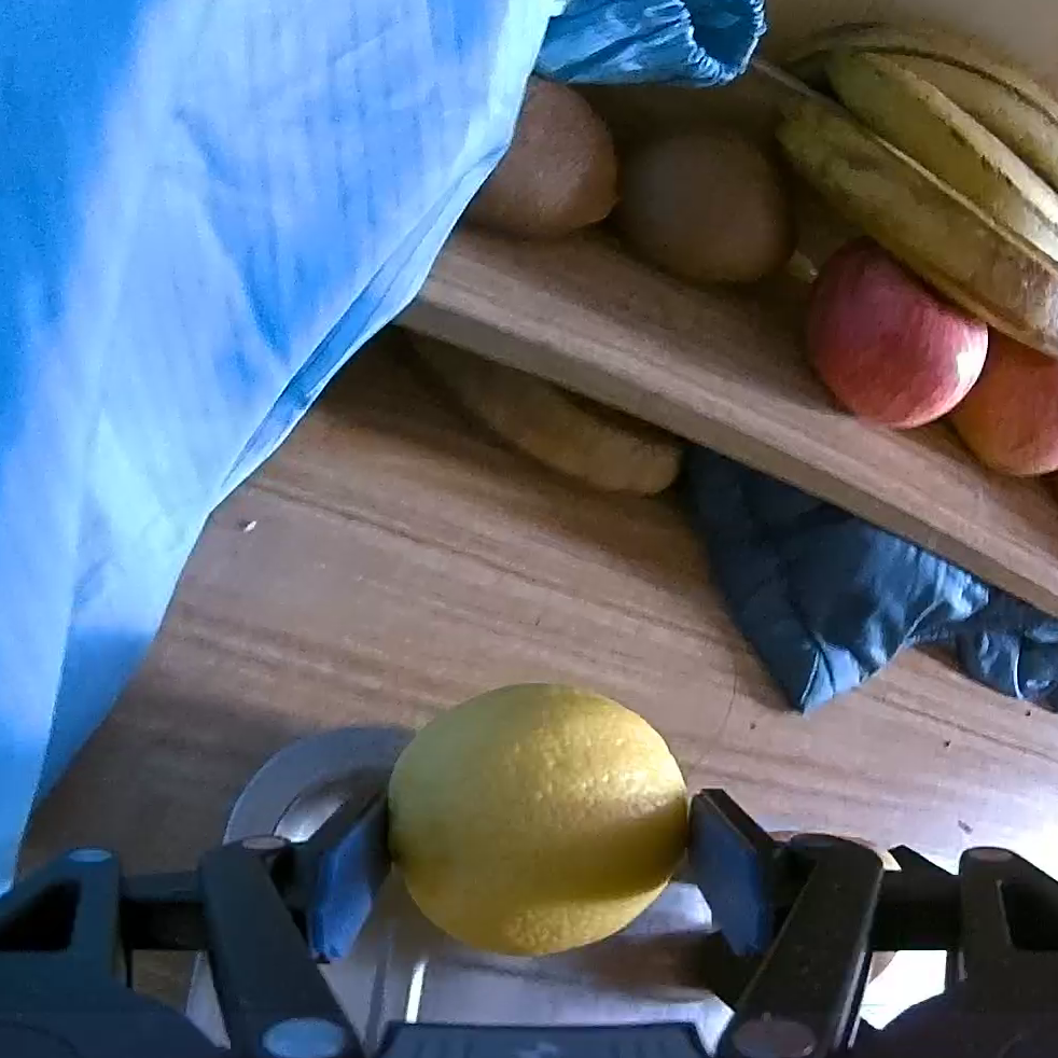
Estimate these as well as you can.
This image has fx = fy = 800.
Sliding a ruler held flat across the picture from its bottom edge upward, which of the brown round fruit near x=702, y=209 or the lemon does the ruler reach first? the lemon
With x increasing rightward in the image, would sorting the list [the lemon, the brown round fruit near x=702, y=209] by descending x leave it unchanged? no
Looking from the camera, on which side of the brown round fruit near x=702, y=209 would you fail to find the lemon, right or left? right
